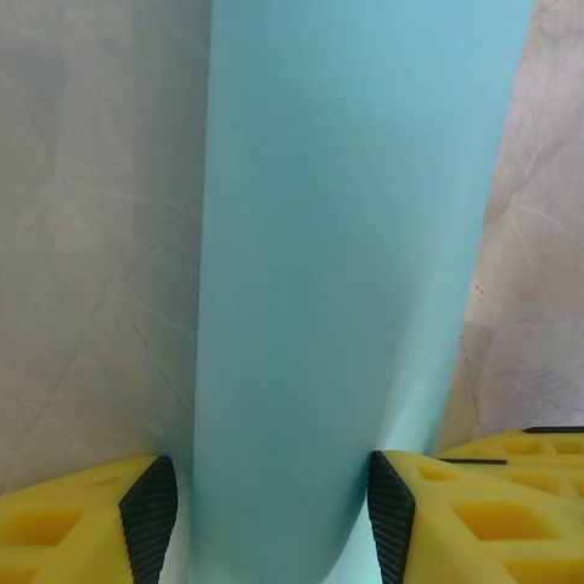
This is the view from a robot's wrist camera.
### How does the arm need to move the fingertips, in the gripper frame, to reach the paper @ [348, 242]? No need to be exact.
Right by 1 cm, up by 4 cm, forward by 1 cm

